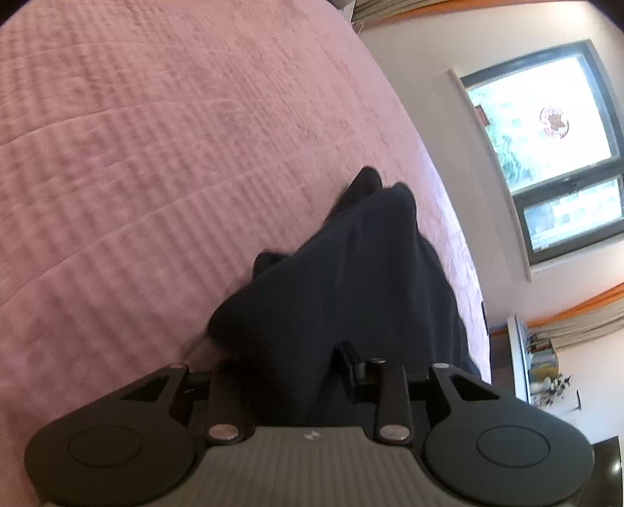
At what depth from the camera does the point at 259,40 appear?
27.3 cm

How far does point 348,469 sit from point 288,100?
1.083 feet

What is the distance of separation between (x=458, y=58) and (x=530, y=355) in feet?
7.302

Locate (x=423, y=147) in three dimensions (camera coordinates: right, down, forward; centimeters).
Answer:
(47.6, -56.2, 108.0)

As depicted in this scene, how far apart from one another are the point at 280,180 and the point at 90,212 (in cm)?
15.2

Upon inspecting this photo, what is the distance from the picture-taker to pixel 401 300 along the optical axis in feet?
0.719

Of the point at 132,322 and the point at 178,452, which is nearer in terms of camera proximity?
the point at 178,452

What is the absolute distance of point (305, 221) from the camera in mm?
238

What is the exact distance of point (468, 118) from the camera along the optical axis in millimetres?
1507

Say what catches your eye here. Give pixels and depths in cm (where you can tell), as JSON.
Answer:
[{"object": "pink bedspread", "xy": [137, 156], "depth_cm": 12.8}, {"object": "dark garment", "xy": [351, 280]}]

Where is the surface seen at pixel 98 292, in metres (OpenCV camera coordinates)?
(-0.089, 0.005, 0.101)

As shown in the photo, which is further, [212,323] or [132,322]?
[212,323]

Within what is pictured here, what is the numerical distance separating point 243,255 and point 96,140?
112 mm

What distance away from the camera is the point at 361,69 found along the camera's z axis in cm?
68.4

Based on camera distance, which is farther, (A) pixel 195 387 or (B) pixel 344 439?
(A) pixel 195 387

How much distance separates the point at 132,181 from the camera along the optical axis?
12.5 cm

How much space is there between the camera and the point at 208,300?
0.148m

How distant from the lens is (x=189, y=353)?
5.09 inches
